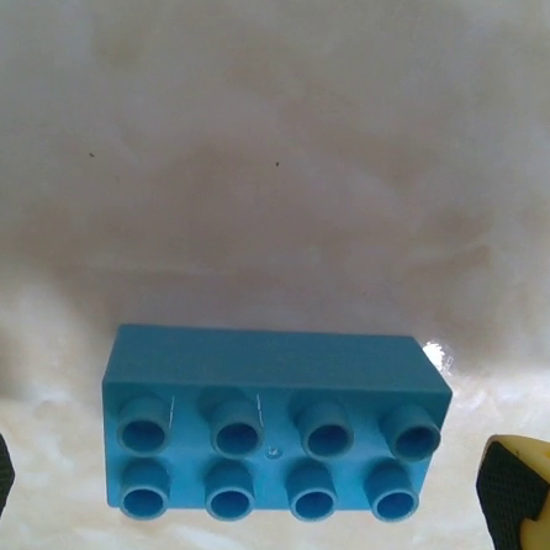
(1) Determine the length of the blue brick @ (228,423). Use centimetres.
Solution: Approximately 6.0 cm
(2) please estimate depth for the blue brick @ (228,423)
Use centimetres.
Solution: Approximately 8.3 cm
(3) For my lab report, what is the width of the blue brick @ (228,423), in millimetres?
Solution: Approximately 36 mm
